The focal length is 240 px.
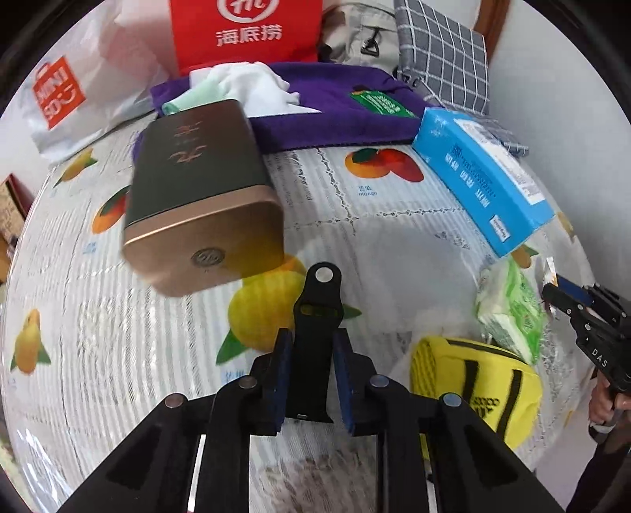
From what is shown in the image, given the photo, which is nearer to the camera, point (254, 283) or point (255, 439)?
point (255, 439)

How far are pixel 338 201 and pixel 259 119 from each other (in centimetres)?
9.8

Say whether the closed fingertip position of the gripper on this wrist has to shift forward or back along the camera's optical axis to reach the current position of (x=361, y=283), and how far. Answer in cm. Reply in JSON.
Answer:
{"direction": "forward", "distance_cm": 2.2}

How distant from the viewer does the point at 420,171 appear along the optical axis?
0.708ft

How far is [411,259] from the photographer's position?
0.165 meters

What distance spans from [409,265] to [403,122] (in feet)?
0.524

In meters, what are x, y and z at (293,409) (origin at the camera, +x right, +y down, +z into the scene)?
(-0.009, 0.068, 0.109)

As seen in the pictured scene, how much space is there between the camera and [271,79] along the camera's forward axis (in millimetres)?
179

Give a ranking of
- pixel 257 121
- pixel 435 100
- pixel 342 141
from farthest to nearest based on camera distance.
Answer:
pixel 435 100 > pixel 342 141 > pixel 257 121

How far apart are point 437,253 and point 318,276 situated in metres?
0.100

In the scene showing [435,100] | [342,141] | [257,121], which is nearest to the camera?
[257,121]

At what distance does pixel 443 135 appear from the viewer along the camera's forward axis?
182mm

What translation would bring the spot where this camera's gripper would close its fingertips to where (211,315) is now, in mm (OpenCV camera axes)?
(-59, -10, 3)

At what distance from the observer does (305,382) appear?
112mm

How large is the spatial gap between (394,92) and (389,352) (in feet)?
1.161

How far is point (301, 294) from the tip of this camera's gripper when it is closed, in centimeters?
2.5

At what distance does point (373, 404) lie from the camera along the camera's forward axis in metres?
0.071

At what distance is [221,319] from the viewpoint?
0.134 meters

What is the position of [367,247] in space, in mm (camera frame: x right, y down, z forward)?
(39, -19, 166)

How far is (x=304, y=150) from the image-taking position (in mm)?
207

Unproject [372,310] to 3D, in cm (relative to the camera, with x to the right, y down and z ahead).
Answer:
(3.7, 2.2, 14.5)

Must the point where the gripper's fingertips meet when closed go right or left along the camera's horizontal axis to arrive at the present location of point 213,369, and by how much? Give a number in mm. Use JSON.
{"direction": "left", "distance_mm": 54}

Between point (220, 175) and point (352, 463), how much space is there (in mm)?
163

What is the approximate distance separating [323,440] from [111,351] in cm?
14.3

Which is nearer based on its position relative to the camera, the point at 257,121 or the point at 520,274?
the point at 520,274

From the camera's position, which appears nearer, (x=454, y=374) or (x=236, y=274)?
(x=454, y=374)

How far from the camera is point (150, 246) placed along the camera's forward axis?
0.297 ft
